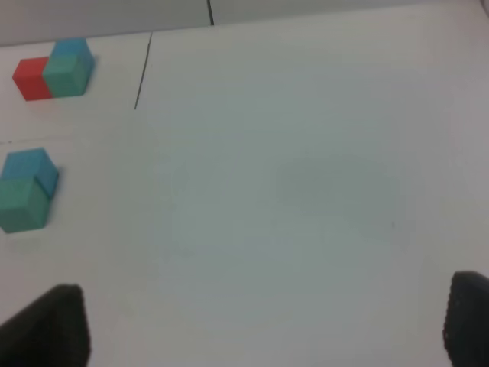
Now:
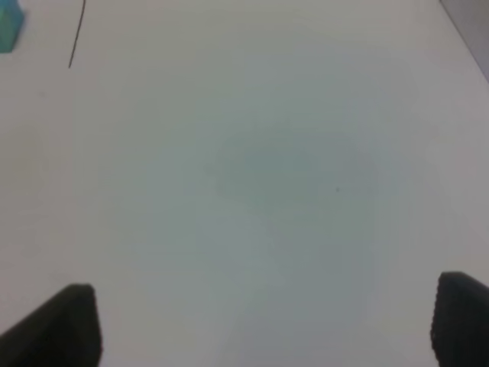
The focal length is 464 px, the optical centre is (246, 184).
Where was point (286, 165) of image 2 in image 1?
[339, 196]
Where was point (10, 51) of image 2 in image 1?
[82, 93]
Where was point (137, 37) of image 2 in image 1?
[197, 76]
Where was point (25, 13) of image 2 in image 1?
[96, 58]
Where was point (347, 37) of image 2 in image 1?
[401, 67]
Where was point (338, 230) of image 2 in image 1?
[395, 263]
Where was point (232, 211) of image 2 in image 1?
[286, 242]
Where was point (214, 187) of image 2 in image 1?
[268, 219]
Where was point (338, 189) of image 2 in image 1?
[393, 221]
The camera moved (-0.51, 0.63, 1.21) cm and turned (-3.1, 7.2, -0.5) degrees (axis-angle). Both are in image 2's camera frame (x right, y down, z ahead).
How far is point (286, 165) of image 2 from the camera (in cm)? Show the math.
Same point in image 1: (339, 196)
Lens distortion: small
Without the rotation = (339, 196) rotated by (3.1, -7.2, 0.5) degrees = (280, 171)
Shift in x = 280 - 286 = -6 px, too small to triangulate
Estimated depth ≈ 44.9 cm
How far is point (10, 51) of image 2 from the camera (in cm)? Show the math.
Same point in image 1: (82, 93)
Lens distortion: small
Without the rotation = (82, 93) rotated by (3.1, -7.2, 0.5) degrees = (11, 59)
Shift in y = 59 - 51 = 8 px, too small to triangulate
Estimated depth ≈ 55.6 cm
